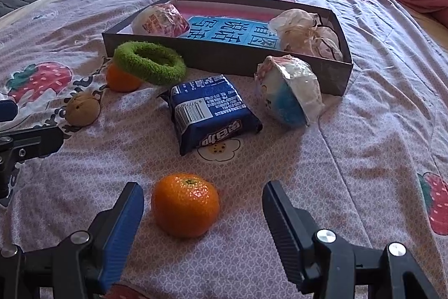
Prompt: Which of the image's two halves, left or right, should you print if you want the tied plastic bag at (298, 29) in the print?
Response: Right.

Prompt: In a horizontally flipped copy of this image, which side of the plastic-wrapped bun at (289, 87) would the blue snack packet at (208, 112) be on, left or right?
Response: Right.

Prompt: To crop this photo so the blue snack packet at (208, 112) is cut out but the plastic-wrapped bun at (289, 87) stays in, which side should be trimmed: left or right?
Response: Left.

